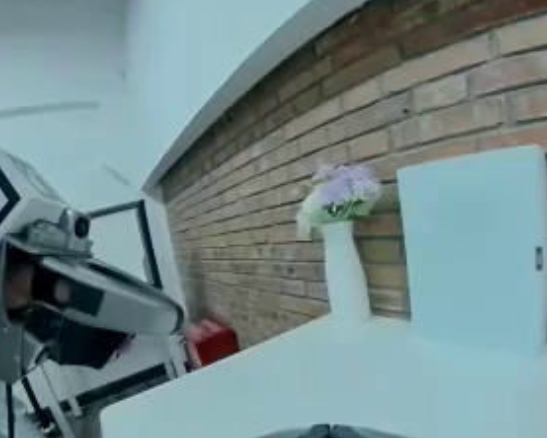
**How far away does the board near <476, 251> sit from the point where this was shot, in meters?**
Depth: 0.405 m.

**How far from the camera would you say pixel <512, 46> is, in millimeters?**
I'd say 383 mm.

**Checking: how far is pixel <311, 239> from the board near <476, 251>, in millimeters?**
That's roughly 514 mm.

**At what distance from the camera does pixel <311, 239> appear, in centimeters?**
Around 87.4 cm.

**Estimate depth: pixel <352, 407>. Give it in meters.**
It's about 0.344 m away.

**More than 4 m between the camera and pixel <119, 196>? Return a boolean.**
false

